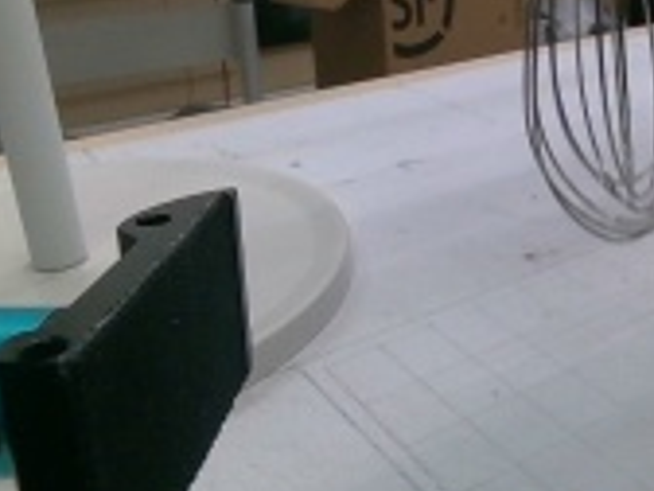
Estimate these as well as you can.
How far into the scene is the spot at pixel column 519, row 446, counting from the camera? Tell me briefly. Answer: I'd estimate 22.9 cm.
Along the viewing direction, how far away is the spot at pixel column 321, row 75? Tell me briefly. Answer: Around 211.9 cm.
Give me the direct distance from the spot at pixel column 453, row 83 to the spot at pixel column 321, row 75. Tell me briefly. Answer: Estimated: 160.1 cm.
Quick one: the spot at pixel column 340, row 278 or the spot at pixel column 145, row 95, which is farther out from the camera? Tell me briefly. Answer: The spot at pixel column 145, row 95.
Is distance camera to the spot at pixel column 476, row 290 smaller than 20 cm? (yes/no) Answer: no
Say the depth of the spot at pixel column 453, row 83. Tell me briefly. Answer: 55.3 cm, roughly.
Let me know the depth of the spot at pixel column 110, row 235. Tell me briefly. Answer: Close to 35.6 cm.
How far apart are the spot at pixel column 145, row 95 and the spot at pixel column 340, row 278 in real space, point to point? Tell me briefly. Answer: Close to 229.5 cm.
